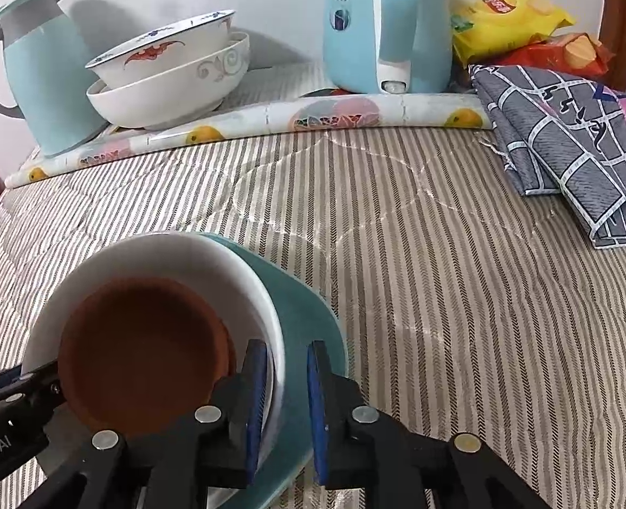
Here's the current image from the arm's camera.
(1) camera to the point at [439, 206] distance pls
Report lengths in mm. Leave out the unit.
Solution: 233
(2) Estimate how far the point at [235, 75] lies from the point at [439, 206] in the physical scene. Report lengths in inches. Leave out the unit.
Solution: 9
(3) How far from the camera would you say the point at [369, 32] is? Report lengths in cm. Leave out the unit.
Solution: 26
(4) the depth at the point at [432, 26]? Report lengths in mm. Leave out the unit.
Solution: 251
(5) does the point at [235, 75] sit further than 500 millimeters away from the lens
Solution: No
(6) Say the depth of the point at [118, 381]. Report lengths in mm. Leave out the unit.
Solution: 106
